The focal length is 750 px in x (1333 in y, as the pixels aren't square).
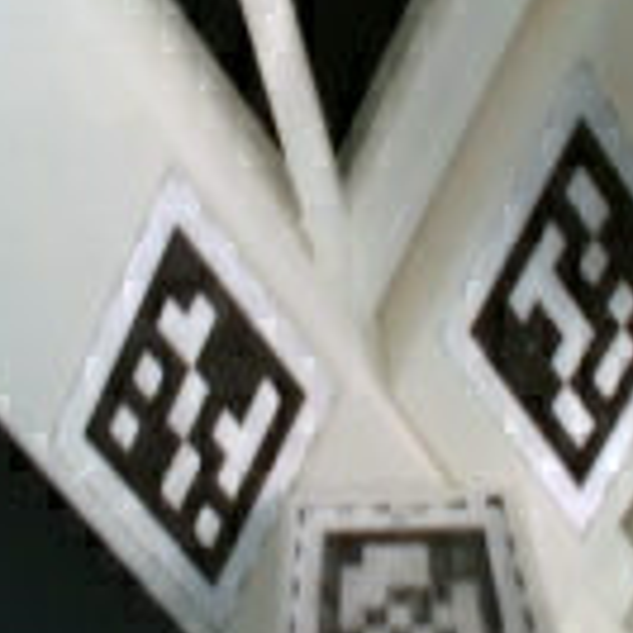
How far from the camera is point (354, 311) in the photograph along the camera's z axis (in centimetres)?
9.8

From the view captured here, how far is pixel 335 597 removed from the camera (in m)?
0.076

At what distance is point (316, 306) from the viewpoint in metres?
0.092

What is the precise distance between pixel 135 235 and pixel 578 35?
53 mm

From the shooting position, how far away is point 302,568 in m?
0.079

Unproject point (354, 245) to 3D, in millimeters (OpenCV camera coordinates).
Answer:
(5, -5, 99)

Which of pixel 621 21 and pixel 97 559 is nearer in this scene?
pixel 621 21

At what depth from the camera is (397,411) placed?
0.094 m

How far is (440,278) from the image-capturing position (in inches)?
3.65

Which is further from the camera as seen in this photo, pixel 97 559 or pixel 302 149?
pixel 97 559

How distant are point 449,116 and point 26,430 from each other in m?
0.057

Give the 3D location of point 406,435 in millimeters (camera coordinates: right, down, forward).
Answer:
(12, 9, 95)

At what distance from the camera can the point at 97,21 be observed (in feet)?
0.280

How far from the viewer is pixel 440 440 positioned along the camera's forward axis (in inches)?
3.75

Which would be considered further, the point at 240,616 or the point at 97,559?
the point at 97,559

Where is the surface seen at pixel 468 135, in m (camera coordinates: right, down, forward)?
(0.019, -0.013, 0.095)

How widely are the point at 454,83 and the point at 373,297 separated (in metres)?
0.019

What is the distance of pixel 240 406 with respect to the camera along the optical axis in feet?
0.309

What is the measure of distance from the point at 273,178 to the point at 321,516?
2.8 cm

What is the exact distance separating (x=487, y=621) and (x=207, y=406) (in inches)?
1.52
